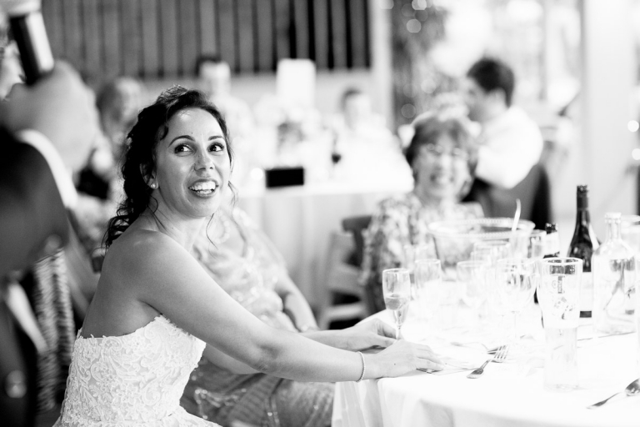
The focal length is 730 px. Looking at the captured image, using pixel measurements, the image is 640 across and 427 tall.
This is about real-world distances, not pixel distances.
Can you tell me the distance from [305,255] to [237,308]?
2740mm

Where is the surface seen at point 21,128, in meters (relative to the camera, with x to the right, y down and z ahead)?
(-0.31, -0.09, 0.75)

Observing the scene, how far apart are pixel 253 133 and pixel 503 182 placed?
2118 mm

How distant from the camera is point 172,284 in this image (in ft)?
4.77

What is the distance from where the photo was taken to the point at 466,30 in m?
10.1

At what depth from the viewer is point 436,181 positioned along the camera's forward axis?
110 inches

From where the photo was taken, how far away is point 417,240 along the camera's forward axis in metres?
2.67

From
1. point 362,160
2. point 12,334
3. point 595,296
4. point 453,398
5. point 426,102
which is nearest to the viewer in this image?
point 12,334

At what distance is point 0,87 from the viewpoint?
38.9 inches

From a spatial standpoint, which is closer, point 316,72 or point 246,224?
point 246,224

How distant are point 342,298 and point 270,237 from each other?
0.59m

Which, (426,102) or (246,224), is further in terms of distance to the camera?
(426,102)

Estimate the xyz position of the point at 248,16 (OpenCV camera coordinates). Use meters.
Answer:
(-0.88, -2.44, 9.00)

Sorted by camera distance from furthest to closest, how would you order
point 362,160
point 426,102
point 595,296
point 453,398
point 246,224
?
1. point 426,102
2. point 362,160
3. point 246,224
4. point 595,296
5. point 453,398

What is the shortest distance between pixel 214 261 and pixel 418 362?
1.02 metres

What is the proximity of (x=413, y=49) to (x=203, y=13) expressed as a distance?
262cm

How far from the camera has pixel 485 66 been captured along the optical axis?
446cm

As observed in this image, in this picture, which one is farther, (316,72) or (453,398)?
(316,72)

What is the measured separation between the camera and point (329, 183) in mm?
4906

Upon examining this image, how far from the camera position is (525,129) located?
441cm

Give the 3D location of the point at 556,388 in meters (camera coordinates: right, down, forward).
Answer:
(0.42, 0.31, 1.29)

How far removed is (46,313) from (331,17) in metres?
7.75

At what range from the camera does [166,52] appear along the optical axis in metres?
8.99
